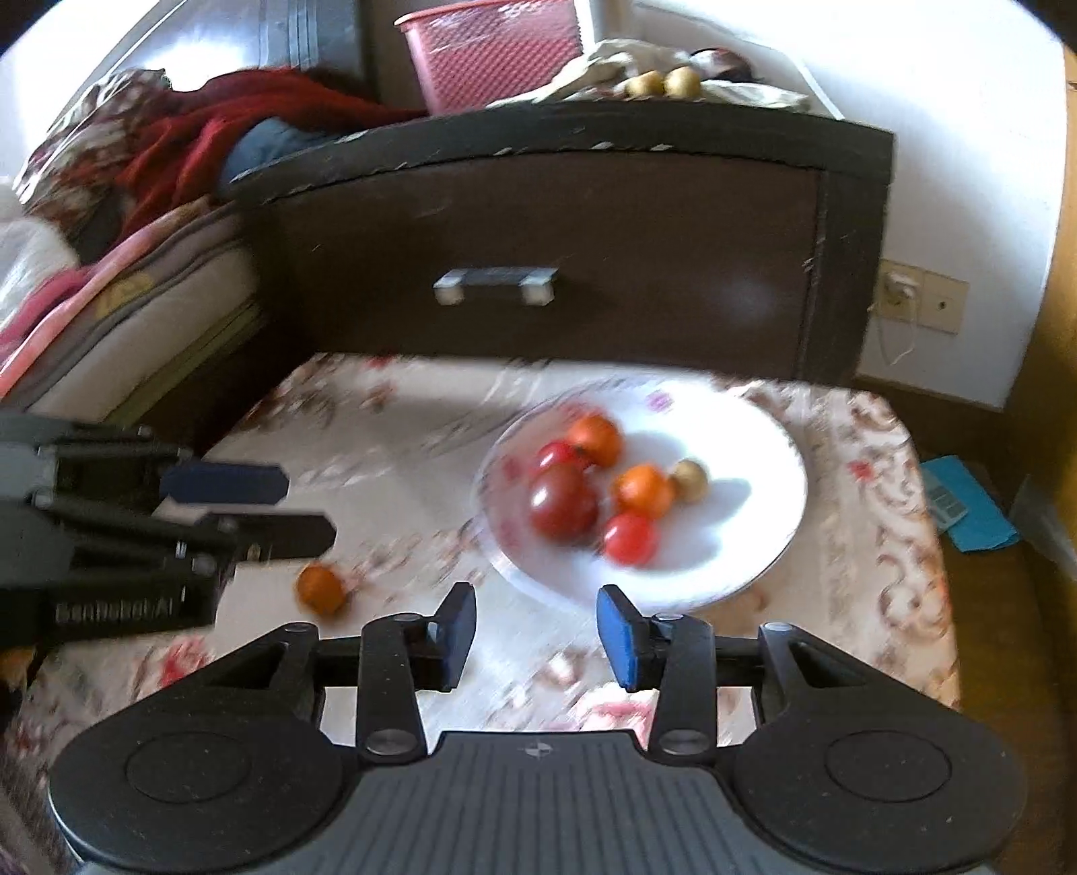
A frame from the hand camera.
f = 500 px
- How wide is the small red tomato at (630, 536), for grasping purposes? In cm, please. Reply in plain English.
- Close to 2.8 cm.
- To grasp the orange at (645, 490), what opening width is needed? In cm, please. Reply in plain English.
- It's about 3.3 cm across.
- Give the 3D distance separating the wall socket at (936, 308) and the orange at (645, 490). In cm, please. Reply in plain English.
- Close to 66.9 cm.
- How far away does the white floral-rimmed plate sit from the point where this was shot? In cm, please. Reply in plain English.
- That's 25.8 cm.
